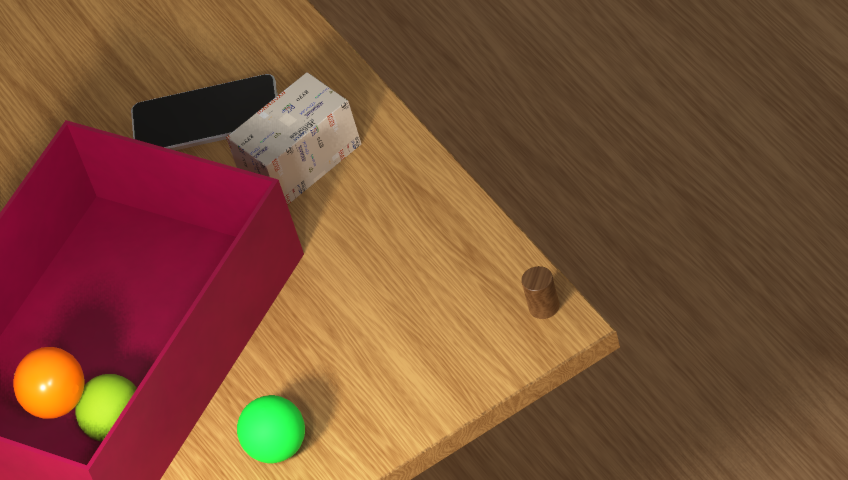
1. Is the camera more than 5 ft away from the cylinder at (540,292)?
Yes
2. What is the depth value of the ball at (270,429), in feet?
10.3 ft
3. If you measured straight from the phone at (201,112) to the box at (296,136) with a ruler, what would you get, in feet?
0.6 ft
